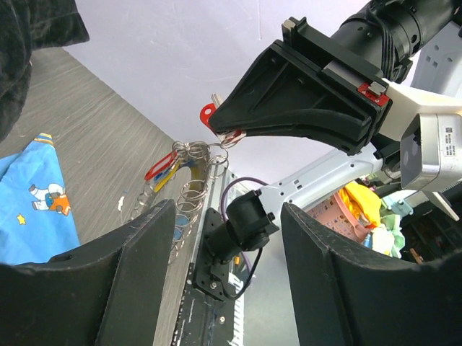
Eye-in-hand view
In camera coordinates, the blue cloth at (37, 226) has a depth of 0.328 metres.
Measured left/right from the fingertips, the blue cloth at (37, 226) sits 0.224 metres left.
